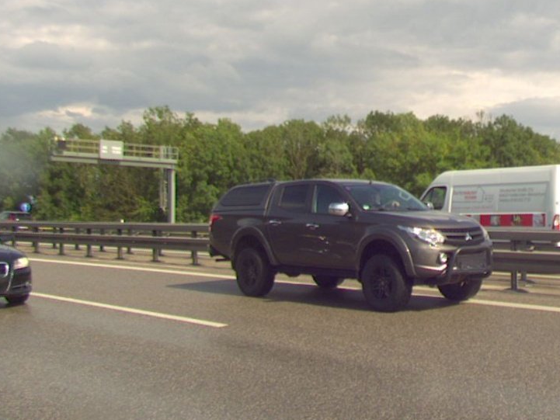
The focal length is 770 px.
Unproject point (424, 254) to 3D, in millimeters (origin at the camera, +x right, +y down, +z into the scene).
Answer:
(1987, 596, 10542)

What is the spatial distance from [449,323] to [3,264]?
7.28m

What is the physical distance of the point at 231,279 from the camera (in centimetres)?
1341

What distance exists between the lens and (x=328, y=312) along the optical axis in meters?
10.7

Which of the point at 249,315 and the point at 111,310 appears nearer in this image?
the point at 249,315

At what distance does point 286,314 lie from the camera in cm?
1053

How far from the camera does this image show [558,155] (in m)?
55.1

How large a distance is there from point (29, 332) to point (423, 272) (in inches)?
192

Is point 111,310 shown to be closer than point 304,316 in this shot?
No

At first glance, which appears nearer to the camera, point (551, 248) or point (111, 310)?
point (111, 310)

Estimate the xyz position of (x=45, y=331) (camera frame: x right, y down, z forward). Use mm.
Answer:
(-2677, 1379, 9803)

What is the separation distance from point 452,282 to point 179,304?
13.5ft

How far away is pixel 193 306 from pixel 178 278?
503cm

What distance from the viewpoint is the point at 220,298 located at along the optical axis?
13.0m

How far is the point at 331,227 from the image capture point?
446 inches

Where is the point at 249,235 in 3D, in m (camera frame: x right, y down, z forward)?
(-0.45, 0.40, 12.84)

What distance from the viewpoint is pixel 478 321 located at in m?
9.34

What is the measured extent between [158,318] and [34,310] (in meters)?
2.47

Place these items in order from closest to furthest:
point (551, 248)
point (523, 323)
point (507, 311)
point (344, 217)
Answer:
point (523, 323) < point (507, 311) < point (344, 217) < point (551, 248)

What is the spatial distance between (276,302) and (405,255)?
2.56 meters

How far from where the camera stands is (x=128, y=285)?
15.5 metres

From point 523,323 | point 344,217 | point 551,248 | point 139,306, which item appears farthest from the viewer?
point 551,248

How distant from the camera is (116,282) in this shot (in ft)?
53.9
